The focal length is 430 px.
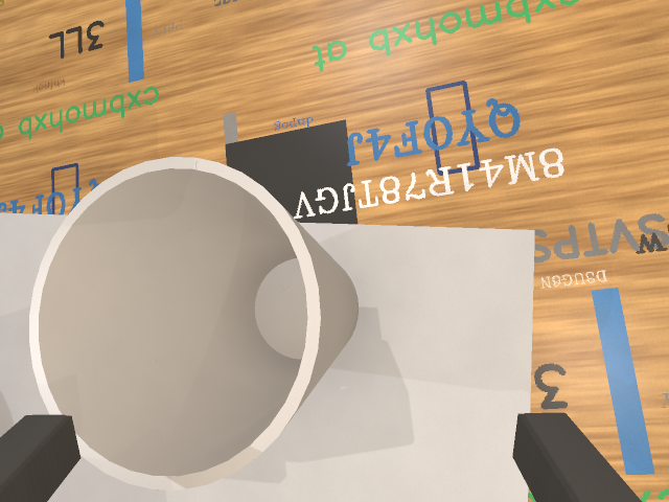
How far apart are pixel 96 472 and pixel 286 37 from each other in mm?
257

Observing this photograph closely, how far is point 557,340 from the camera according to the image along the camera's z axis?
0.612ft

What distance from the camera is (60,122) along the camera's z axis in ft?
0.865

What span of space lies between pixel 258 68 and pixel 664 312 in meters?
0.227

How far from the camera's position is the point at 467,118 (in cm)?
20.6

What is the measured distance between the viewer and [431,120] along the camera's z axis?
0.210 m

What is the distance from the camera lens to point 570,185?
19.2 cm

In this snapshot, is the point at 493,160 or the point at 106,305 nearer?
the point at 106,305

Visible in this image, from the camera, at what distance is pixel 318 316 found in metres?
0.094

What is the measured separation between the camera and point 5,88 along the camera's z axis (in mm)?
277

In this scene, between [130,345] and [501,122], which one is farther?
[501,122]

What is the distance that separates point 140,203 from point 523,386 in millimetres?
169

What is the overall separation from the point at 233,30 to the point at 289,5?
3.4cm

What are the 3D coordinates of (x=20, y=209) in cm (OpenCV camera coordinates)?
(-19.4, -2.5, 26.3)

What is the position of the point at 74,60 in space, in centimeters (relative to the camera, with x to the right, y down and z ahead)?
(-16.2, -11.9, 26.6)

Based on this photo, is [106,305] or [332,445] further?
[332,445]

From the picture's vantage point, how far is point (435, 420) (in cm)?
19.4

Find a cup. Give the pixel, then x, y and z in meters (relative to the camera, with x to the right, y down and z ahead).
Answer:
[183, 321], at (-0.058, 0.027, 0.164)
